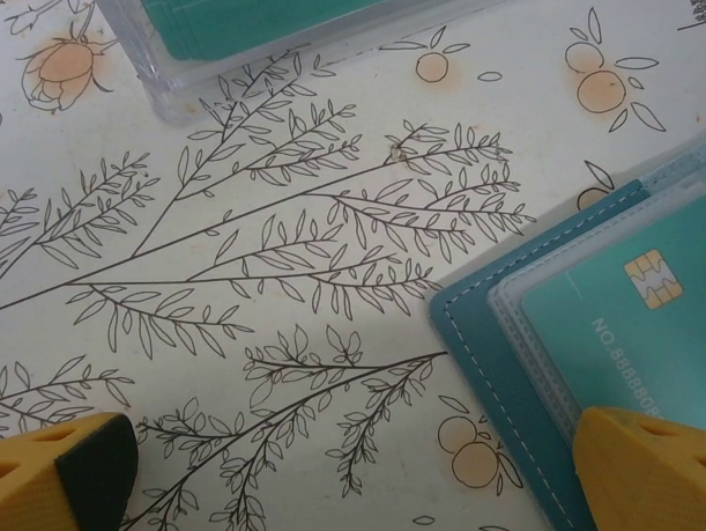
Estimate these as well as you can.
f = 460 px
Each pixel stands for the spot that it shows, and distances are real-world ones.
distance from point (483, 506) to point (246, 95)	10.9 cm
point (388, 215) distance from lens	10.8 cm
range point (188, 500) to point (622, 388)	9.5 cm
camera range to point (622, 388)	9.6 cm
sensor-to-point (218, 517) distance	9.6 cm
point (483, 506) z distance from camera	9.9 cm
distance camera to point (246, 95)	11.0 cm
viewer distance to point (500, 432)	9.9 cm
